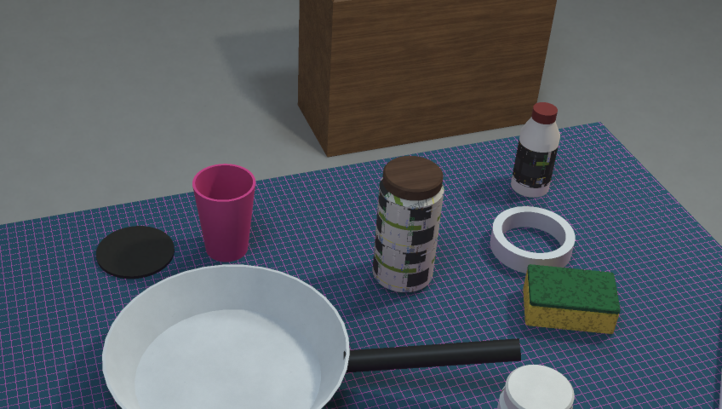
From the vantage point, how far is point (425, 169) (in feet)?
3.375

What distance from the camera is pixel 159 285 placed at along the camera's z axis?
3.337ft

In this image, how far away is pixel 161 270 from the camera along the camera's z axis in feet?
3.607

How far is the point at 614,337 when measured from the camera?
1054 mm

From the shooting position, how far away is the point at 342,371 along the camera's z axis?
937mm

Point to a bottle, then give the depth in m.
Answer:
(536, 152), 1.201 m

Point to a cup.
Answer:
(225, 215)

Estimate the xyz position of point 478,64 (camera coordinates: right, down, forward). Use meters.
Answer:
(0.337, -0.400, 2.774)

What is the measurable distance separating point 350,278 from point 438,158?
0.268m

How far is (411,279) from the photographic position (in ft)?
3.519

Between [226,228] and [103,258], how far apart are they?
0.150m

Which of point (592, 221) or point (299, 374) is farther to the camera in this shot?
point (592, 221)

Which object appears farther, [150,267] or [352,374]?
[150,267]

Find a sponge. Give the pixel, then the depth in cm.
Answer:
[570,299], 104.4 cm

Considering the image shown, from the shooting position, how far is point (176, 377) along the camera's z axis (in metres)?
0.973

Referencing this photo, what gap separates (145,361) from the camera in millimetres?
986

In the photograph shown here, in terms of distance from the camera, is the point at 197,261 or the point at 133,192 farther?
the point at 133,192

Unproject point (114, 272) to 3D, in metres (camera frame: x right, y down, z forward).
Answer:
(-0.276, 0.076, 1.087)

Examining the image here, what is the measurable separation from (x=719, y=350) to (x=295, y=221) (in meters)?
0.504

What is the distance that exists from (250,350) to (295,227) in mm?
211
